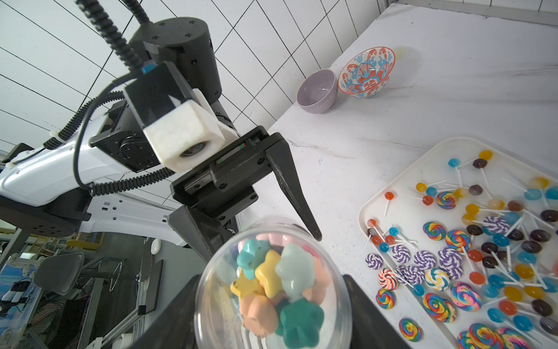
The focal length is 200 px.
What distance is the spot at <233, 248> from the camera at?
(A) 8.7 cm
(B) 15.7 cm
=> A
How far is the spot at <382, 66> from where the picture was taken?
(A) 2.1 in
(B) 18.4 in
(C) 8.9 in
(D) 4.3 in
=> B
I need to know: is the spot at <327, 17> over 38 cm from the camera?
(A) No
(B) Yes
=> B
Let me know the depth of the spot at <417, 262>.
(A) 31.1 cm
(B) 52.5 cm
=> A
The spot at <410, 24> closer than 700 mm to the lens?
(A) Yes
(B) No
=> A
